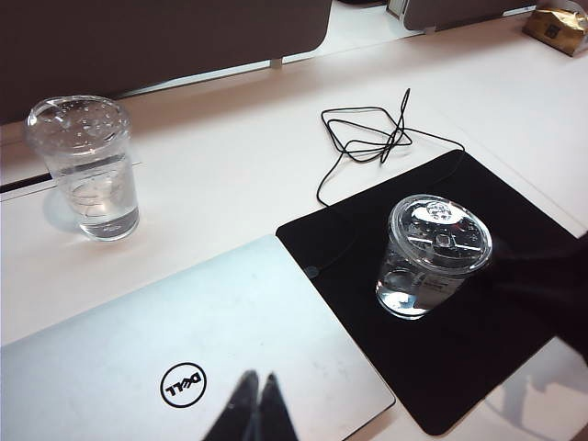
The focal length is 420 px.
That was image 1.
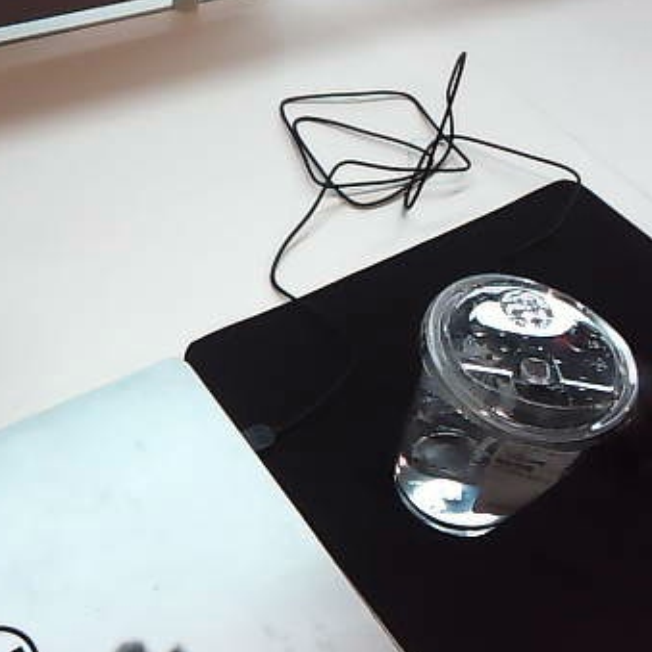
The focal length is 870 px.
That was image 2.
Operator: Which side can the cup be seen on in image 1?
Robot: right
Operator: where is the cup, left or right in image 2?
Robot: right
